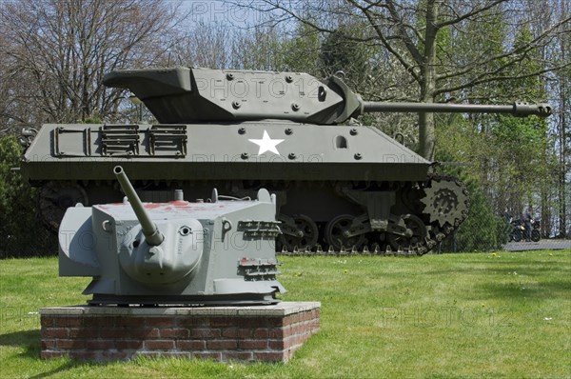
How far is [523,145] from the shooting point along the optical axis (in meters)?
47.2

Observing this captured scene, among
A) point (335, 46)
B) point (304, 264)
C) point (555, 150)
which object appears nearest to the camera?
point (304, 264)

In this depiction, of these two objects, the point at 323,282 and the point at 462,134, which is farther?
the point at 462,134

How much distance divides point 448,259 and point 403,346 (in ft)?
33.3

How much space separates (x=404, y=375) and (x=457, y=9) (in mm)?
20661

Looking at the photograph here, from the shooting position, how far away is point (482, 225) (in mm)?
27094

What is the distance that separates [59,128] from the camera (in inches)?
797

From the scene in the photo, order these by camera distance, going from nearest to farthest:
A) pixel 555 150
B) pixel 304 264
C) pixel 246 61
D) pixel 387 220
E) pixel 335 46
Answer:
pixel 304 264 < pixel 387 220 < pixel 335 46 < pixel 246 61 < pixel 555 150

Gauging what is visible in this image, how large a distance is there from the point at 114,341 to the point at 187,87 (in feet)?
38.2

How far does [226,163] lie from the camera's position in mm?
20547

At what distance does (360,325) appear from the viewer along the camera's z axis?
11414mm

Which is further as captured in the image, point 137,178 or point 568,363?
point 137,178

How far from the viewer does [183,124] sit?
21.0 meters

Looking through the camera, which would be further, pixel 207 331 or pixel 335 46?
pixel 335 46

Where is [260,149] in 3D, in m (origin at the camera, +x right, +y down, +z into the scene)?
(-0.46, -0.73, 20.70)

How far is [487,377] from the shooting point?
8.77m

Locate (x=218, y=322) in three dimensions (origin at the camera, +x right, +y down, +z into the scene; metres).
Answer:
(-0.54, 1.07, 9.24)

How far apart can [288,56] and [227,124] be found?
1276 cm

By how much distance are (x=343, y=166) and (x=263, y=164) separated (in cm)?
152

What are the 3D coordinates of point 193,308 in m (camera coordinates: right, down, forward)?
(-0.75, 0.97, 9.39)

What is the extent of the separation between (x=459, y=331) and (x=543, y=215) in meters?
33.8

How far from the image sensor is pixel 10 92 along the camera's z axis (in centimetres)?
3888

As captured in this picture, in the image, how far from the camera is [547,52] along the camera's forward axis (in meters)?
43.0
